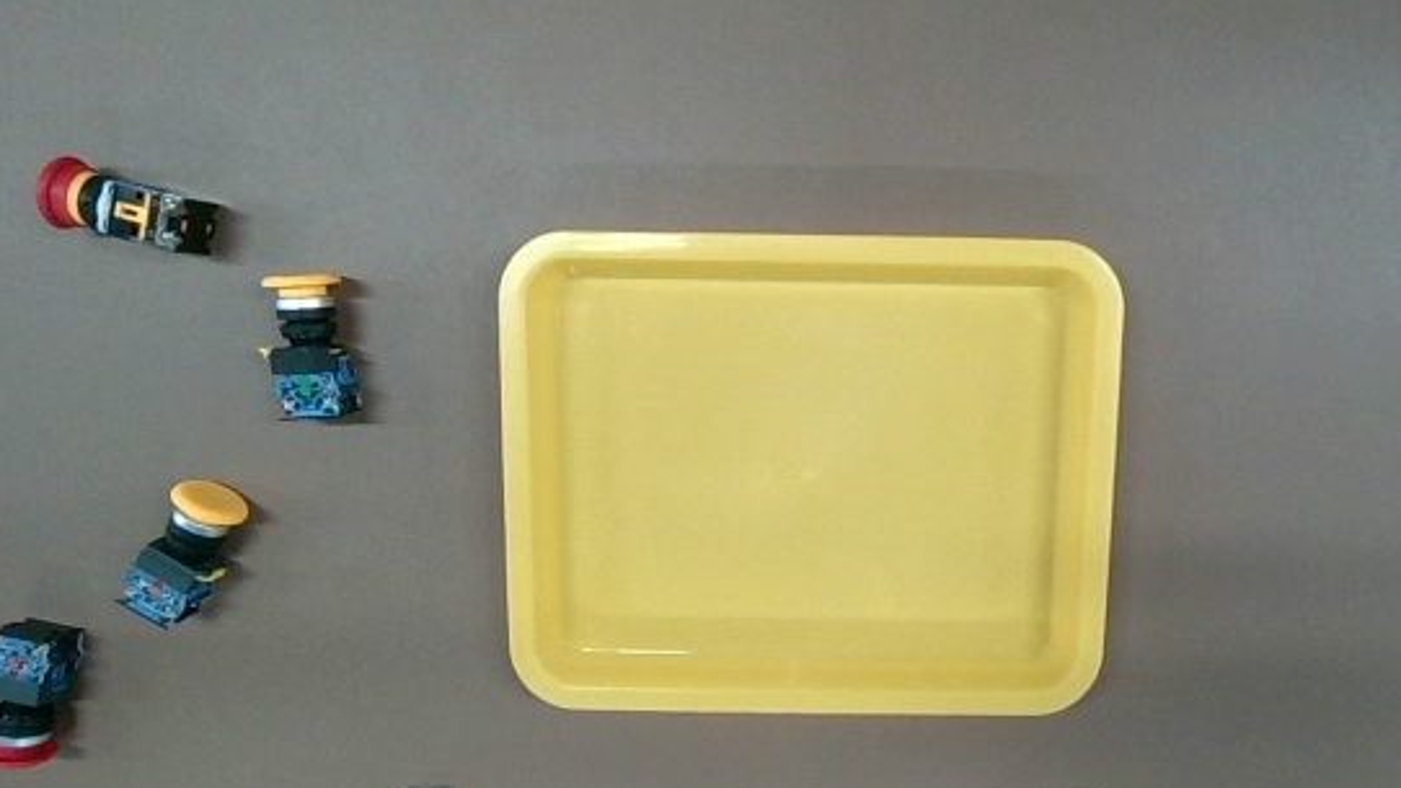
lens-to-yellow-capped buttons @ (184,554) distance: 22 inches.
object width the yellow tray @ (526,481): 13 inches.
